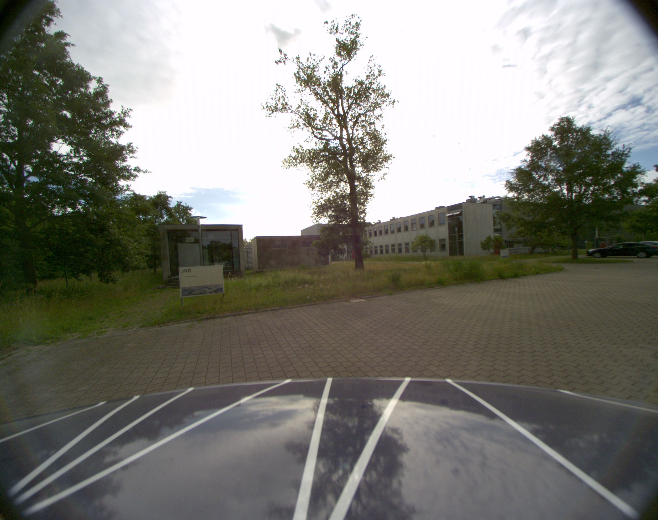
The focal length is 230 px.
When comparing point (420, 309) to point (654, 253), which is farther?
point (654, 253)

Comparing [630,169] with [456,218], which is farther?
[456,218]

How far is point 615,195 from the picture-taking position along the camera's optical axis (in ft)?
55.9

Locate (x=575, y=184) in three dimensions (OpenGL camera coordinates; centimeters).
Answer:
(1942, 615, -1829)

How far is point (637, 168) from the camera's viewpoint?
16.6m

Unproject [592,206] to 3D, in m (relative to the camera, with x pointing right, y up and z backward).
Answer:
(19.51, 4.20, -17.19)

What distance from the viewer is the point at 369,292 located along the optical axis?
28.2ft

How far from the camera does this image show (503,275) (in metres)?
10.9

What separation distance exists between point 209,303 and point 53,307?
5.05 meters

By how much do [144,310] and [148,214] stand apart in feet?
21.9

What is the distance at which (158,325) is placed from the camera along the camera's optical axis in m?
5.84

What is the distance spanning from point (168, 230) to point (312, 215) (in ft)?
36.6

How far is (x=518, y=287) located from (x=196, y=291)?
12.1 meters

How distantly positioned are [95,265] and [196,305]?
24.3ft

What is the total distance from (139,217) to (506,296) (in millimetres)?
16950

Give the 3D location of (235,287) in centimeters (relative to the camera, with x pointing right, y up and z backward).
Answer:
(-411, -106, -1004)

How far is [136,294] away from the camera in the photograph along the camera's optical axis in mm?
11824

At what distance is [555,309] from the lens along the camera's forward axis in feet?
19.9

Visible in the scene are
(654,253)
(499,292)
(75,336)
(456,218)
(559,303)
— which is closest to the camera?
(75,336)

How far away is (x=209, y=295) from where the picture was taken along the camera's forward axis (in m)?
7.73

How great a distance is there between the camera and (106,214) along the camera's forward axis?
9.38 metres

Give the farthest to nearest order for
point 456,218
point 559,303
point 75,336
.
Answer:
1. point 456,218
2. point 559,303
3. point 75,336

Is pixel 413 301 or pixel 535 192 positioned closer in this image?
pixel 413 301
